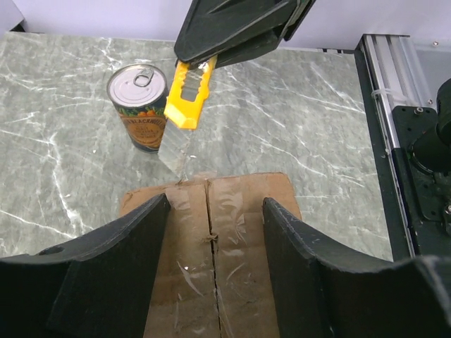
From the wrist camera view, how far is the can from the fingertips? Reply in plain English.
It's 25.4 cm.

